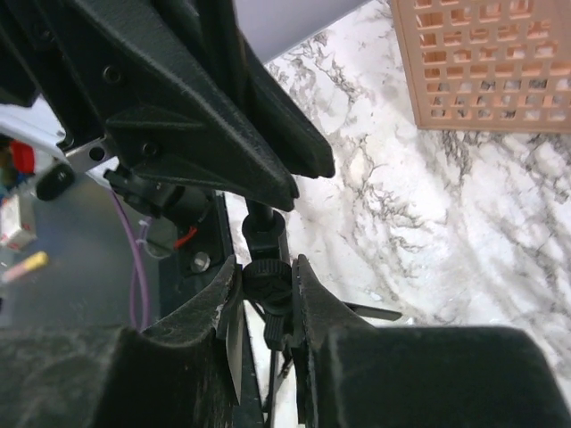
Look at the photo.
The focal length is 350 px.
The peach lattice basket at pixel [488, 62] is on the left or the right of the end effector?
right
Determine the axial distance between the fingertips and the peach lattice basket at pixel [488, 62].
0.222 meters
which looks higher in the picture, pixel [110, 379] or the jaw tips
the jaw tips
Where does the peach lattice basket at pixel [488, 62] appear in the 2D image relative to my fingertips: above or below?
above
